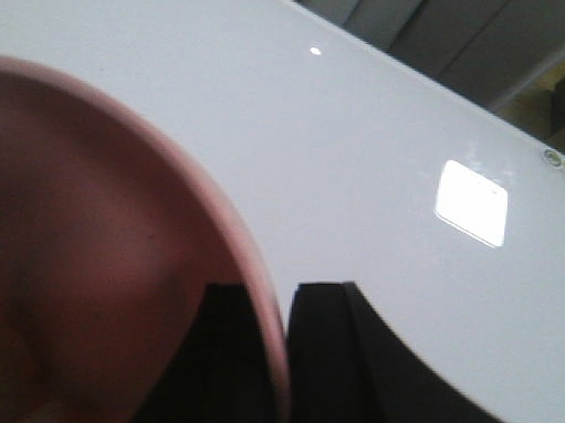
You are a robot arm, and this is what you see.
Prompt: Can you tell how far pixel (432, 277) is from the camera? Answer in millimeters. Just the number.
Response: 517

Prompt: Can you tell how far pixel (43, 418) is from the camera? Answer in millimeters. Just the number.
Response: 163

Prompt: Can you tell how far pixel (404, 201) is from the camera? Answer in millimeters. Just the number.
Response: 549

